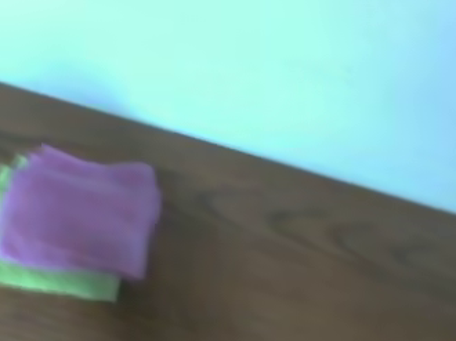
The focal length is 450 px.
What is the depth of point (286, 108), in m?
0.633
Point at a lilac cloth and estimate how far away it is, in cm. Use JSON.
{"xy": [80, 210], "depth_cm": 45.2}
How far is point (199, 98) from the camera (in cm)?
63.4
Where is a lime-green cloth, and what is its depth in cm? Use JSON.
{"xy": [93, 286], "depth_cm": 47.7}
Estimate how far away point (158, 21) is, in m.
0.551
